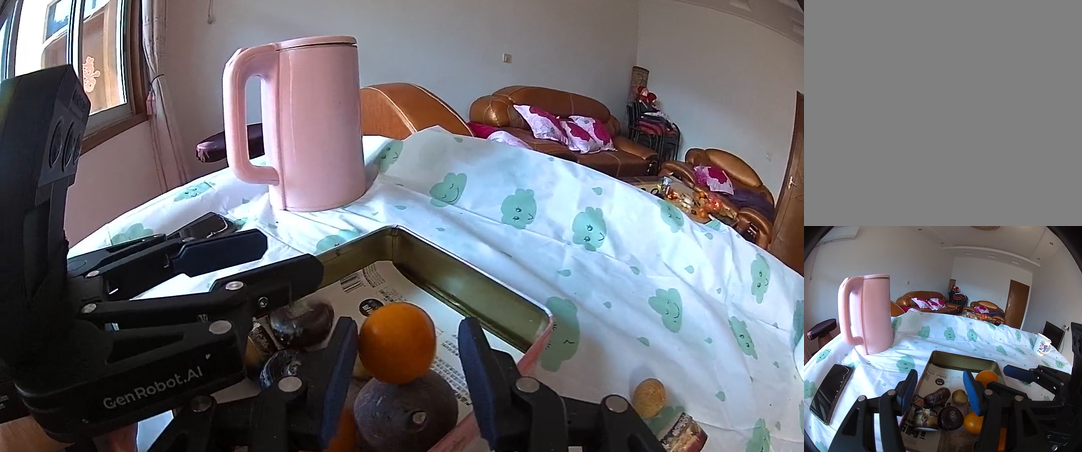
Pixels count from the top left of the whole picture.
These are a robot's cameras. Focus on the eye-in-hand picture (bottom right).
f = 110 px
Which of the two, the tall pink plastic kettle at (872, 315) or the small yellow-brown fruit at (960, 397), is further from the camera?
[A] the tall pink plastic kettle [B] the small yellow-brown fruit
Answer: A
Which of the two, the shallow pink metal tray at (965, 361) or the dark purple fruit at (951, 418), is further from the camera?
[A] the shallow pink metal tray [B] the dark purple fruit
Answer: A
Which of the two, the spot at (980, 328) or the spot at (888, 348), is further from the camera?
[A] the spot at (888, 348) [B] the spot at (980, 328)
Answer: B
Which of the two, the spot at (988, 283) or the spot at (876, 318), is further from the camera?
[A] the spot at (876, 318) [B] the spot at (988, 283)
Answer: B
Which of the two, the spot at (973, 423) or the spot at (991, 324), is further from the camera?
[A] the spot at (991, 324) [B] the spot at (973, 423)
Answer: A
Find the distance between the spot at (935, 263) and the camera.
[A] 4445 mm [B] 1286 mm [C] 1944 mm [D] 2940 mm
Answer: D
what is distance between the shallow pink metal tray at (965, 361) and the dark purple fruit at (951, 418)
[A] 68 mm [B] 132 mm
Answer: B
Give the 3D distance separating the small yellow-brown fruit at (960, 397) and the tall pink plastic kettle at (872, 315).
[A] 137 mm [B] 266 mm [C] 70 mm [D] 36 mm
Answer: B
